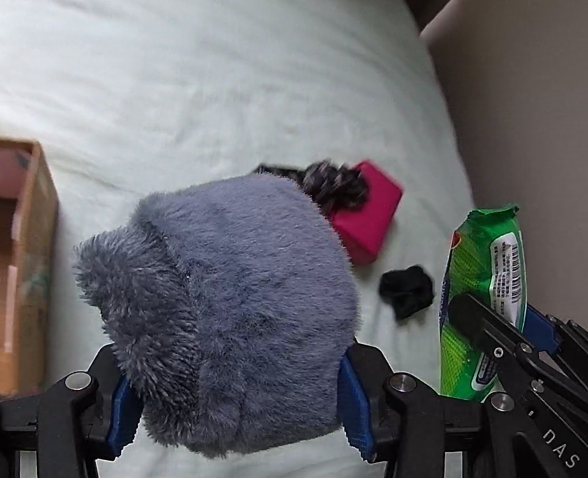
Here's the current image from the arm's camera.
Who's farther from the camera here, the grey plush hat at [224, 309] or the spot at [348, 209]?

the spot at [348, 209]

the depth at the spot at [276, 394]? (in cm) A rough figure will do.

8 centimetres

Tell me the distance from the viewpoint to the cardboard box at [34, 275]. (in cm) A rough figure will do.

20 centimetres

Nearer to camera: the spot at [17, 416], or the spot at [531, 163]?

the spot at [17, 416]

